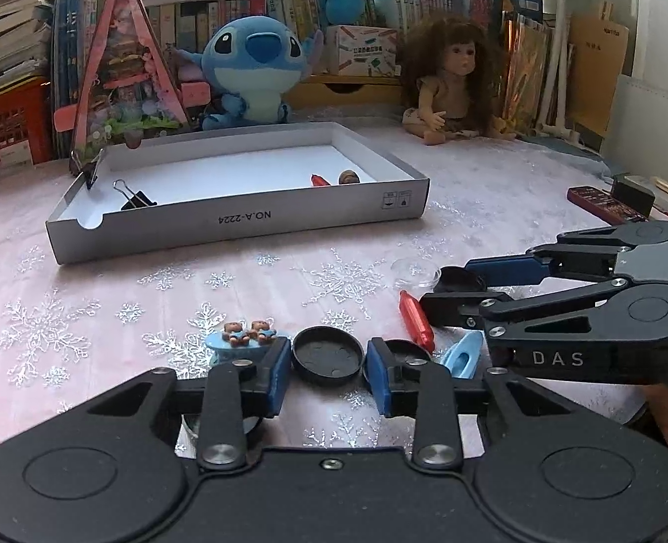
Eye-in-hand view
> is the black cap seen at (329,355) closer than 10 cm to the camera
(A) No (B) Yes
(A) No
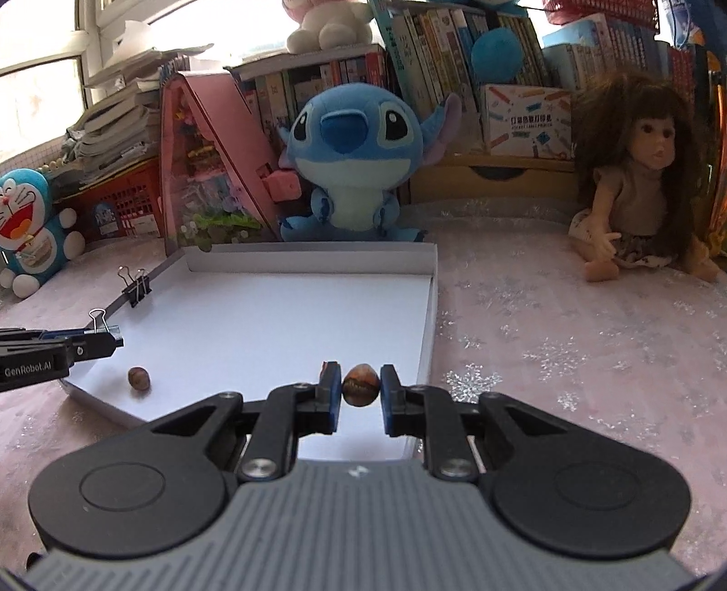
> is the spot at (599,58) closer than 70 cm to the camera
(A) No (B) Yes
(B) Yes
